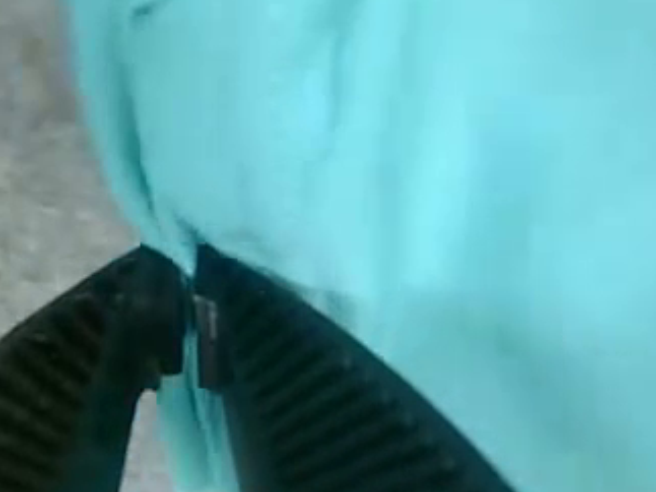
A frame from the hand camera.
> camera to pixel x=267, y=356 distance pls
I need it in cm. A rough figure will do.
11 centimetres
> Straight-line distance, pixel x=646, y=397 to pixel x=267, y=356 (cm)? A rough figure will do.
6 centimetres
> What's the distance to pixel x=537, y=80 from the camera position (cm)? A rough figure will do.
11 centimetres
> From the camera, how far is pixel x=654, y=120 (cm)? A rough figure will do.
12 centimetres
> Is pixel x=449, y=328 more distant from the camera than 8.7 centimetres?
yes
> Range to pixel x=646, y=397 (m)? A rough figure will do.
0.14 metres
